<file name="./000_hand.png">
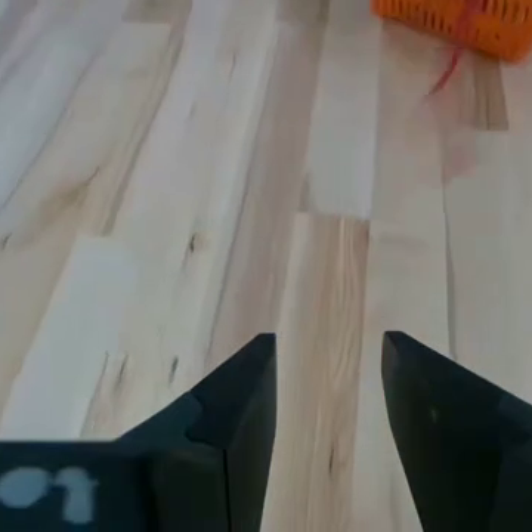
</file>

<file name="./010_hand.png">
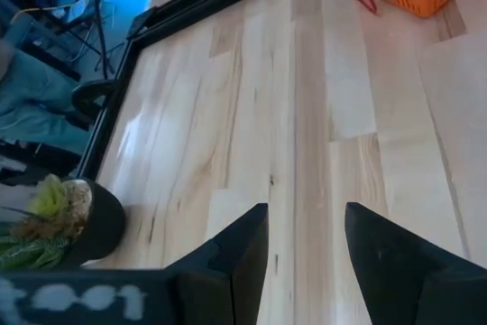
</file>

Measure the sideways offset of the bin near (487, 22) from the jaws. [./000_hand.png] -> Around 12.8 centimeters right.
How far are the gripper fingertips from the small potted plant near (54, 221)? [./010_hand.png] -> About 29.3 centimeters straight-line.
